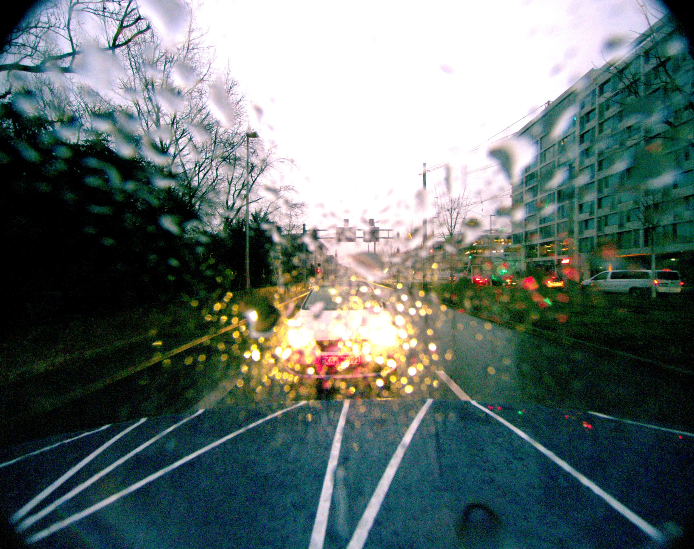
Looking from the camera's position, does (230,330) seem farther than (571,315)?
No

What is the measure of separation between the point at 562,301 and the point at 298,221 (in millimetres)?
26847

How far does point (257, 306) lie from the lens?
1217cm

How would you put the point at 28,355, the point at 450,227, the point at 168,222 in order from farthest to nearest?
1. the point at 450,227
2. the point at 168,222
3. the point at 28,355

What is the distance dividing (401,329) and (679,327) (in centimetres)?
717

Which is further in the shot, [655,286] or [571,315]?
[655,286]

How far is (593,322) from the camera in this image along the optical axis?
7.33 m

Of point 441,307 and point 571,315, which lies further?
point 441,307

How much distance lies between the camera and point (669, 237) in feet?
94.2

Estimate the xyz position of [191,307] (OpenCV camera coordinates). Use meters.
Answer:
(-4.61, 0.90, 7.17)

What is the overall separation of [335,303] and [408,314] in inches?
180

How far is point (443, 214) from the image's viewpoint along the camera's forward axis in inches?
550

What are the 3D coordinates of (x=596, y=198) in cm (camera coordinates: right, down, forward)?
(3776, -1190, 3704)

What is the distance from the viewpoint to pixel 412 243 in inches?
931

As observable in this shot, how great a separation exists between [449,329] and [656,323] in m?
5.79

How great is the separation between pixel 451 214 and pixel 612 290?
14534mm

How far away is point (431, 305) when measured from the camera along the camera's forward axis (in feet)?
40.4

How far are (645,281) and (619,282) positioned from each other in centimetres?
147

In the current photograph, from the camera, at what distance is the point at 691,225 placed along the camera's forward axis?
87.5 ft

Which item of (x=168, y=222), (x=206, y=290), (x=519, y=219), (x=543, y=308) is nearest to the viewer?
(x=168, y=222)

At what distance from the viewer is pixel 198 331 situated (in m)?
7.15

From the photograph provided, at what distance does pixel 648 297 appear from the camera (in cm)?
1363

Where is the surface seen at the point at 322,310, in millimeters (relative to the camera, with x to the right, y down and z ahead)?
(-591, 767, 5611)
